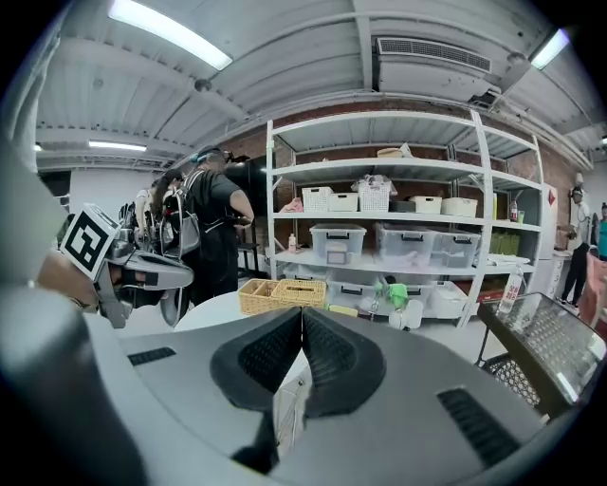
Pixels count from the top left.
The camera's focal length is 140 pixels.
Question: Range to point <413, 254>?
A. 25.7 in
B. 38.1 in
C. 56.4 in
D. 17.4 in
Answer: B. 38.1 in

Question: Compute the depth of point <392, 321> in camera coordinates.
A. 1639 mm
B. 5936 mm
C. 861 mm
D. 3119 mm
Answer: C. 861 mm

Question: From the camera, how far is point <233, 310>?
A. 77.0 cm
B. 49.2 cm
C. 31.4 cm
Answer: B. 49.2 cm

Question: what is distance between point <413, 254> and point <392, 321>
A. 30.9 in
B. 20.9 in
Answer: B. 20.9 in

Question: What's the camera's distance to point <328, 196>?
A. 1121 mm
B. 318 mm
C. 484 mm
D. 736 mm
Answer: A. 1121 mm

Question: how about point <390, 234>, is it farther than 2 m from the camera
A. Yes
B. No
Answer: B. No

